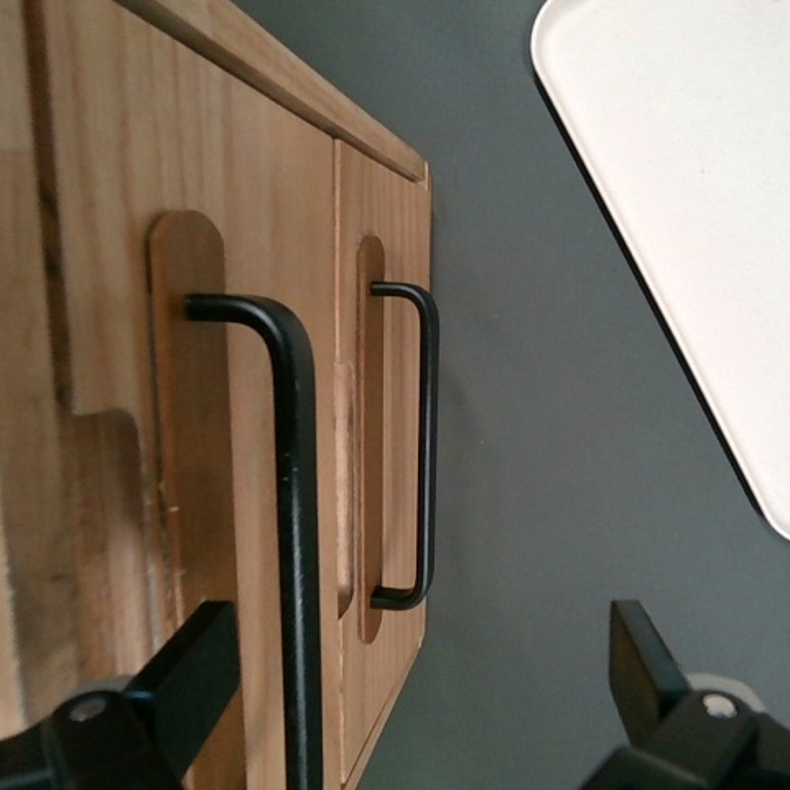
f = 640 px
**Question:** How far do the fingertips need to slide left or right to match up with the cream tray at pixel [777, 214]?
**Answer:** right 20.4 centimetres

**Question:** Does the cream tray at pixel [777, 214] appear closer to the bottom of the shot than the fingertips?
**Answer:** no

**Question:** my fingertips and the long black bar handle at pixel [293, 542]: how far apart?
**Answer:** around 4.9 centimetres

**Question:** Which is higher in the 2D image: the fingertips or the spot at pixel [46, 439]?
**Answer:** the spot at pixel [46, 439]

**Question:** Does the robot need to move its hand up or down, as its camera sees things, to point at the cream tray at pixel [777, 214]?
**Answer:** up

